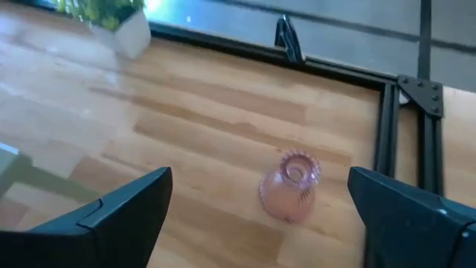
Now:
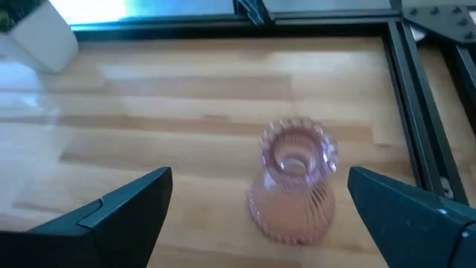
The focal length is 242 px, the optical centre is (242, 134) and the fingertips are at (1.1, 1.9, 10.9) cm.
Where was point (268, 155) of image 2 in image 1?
[282, 166]
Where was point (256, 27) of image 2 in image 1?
[289, 62]
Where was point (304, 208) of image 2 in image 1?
[294, 200]
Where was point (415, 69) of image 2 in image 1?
[392, 124]
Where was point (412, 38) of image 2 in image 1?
[398, 100]
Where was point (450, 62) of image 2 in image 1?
[420, 124]
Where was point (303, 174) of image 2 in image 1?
[299, 181]
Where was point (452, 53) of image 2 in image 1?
[422, 118]
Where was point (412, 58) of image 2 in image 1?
[393, 115]
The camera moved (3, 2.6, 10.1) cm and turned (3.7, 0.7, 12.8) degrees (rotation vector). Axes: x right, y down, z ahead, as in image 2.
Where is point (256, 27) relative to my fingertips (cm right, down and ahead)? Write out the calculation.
Same point in image 1: (289, 62)
Lens distortion: small
With the camera's turn undone = (289, 62) rotated by (-3.7, -0.7, -12.8) degrees = (270, 71)
Parallax in y = 71 − 27 = 44 px
Pixels from centre = 71 − 134 = -63 px
Depth = (focal length × move down − pixels from centre × move ahead) / parallax = (242 × 2.6 − (-63) × 10.1) / 44 = (629.2 − (-636.3)) / 44 = 1265.5 / 44 = 28.8 cm
Right of the camera = (x − centre x) × depth / focal length = (256 − 242) × 28.8 / 242 = 1.7 cm
Down from the camera = (y − centre y) × depth / focal length = (27 − 134) × 28.8 / 242 = -12.7 cm
Offset = (right, down, depth) − fingertips = (1.7, -12.7, 28.8) − (1.1, 1.9, 10.9) = (0.6, -14.6, 17.9) cm
Between the fingers? no
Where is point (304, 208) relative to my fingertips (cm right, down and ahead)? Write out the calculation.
Same point in image 1: (294, 200)
Lens distortion: small
With the camera's turn undone = (294, 200) rotated by (-3.7, -0.7, -12.8) degrees = (307, 204)
Parallax in y = 204 − 208 = -4 px, too small to triangulate
Estimated depth ≈ 18.5 cm
Right of the camera = (x − centre x) × depth / focal length = (304 − 242) × 18.5 / 242 = 4.7 cm
Down from the camera = (y − centre y) × depth / focal length = (208 − 134) × 18.5 / 242 = 5.7 cm
Offset = (right, down, depth) − fingertips = (4.7, 5.7, 18.5) − (1.1, 1.9, 10.9) = (3.6, 3.8, 7.6) cm
Between the fingers? no
